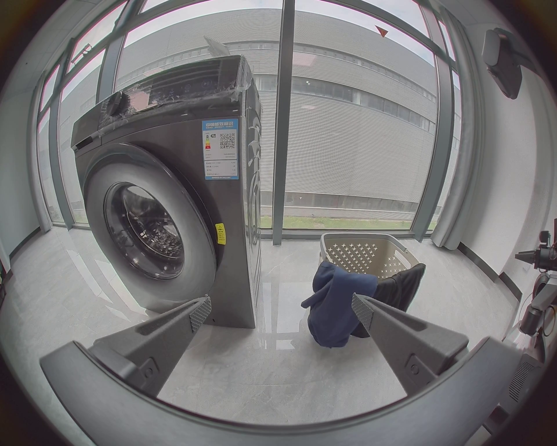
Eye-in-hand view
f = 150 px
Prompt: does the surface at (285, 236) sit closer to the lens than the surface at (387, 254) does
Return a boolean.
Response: False

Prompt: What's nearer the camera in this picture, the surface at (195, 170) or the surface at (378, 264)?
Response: the surface at (195, 170)

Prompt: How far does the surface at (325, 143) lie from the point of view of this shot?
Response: 952 millimeters, roughly.

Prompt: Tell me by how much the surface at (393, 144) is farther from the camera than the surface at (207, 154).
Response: The surface at (393, 144) is farther by 699 millimeters.

